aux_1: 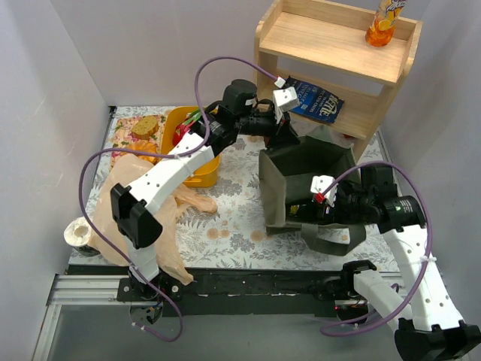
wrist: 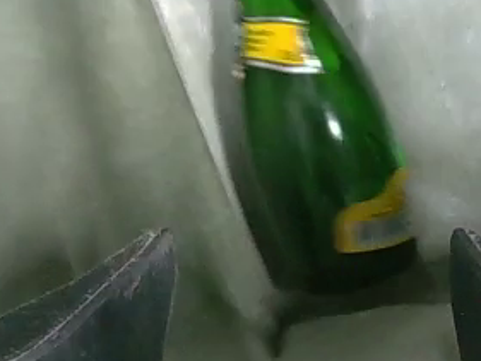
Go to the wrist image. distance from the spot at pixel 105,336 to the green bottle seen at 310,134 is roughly 0.190m
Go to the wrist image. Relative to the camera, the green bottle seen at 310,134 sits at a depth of 0.284m.
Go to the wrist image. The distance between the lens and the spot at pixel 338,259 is 0.287m.
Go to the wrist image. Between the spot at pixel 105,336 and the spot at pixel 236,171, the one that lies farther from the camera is the spot at pixel 236,171.
